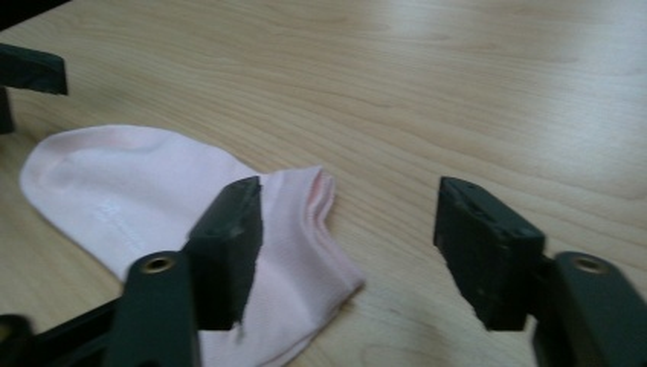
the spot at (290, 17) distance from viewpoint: 12in
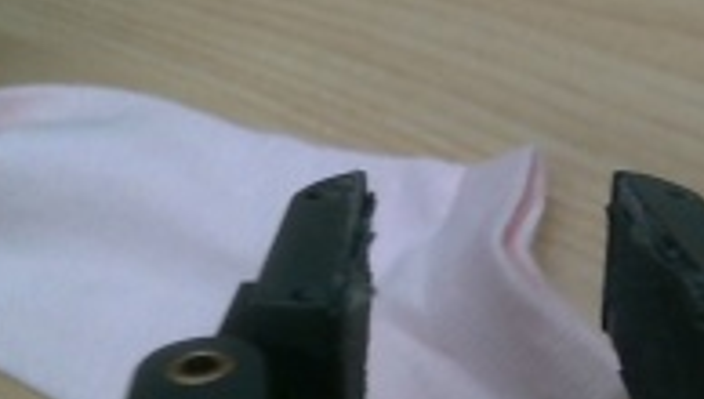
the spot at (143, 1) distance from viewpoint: 10in
